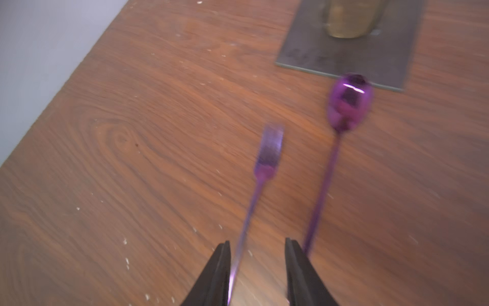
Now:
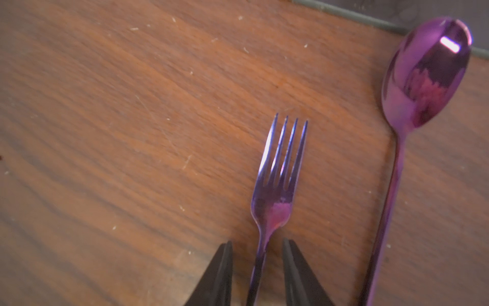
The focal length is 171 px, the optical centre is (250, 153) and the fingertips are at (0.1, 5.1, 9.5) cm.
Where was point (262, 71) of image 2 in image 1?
[264, 102]
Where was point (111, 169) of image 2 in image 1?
[186, 151]
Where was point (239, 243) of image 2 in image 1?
[245, 190]
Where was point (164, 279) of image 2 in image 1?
[206, 206]
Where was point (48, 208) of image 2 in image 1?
[155, 169]
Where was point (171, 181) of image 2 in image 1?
[214, 157]
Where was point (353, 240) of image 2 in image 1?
[309, 191]
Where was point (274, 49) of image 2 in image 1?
[271, 91]
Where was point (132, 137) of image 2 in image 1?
[197, 136]
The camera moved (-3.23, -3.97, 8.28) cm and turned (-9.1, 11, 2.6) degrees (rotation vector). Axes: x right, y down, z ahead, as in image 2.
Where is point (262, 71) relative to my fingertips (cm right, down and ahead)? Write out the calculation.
Match in image 1: (264, 102)
Lens distortion: small
With the camera's turn undone = (264, 102) rotated by (9.1, -11, -2.6) degrees = (228, 70)
Parallax in x = 228 - 262 = -34 px
Pixels from centre = 228 - 250 = -22 px
Depth = (focal length * move right - pixels from centre * move ahead) / parallax = (171 * (-3.23) - (-22) * 8.28) / (-34) = (-552.33 - (-182.16)) / (-34) = -370.17 / (-34) = 10.9 cm
Right of the camera ~ 0.7 cm
Down from the camera ~ -4.9 cm
From the fingertips = (right, down, depth) - fingertips = (0.7, -4.9, 10.9) - (0.1, 5.1, 9.5) = (0.6, -10.0, 1.4) cm
Between the fingers? no
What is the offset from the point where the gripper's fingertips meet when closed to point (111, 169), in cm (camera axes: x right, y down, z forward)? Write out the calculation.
Match in image 1: (186, 151)
Lens distortion: small
With the camera's turn undone = (186, 151) rotated by (9.1, -11, -2.6) degrees = (143, 126)
Parallax in y = 126 - 169 = -43 px
Pixels from centre = 126 - 153 = -27 px
Depth = (focal length * move down - pixels from centre * move ahead) / parallax = (171 * (-3.97) - (-27) * 8.28) / (-43) = (-678.87 - (-223.56)) / (-43) = -455.31 / (-43) = 10.6 cm
Right of the camera = (x - centre x) * depth / focal length = (111 - 250) * 10.6 / 171 = -8.6 cm
Down from the camera = (y - centre y) * depth / focal length = (169 - 153) * 10.6 / 171 = 1.0 cm
From the fingertips = (right, down, depth) - fingertips = (-8.6, 1.0, 10.6) - (0.1, 5.1, 9.5) = (-8.7, -4.1, 1.1) cm
Between the fingers? no
